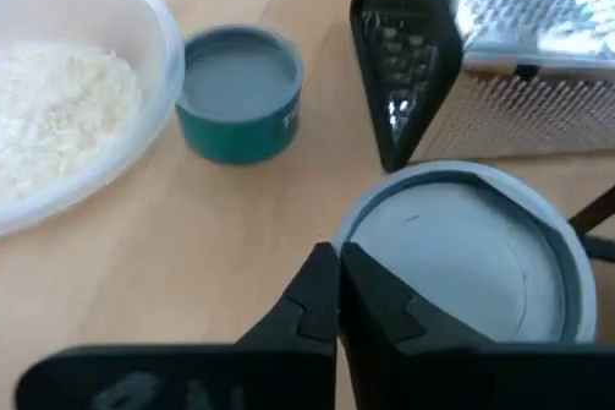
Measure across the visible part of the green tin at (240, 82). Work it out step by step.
Real span ≈ 7.1 cm
Edges: (232, 165), (246, 27)
Apparent span = sqrt((246 - 232)^2 + (165 - 27)^2) = 139 px
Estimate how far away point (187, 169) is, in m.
0.194
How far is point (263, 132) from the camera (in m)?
0.181
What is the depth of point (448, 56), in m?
0.138
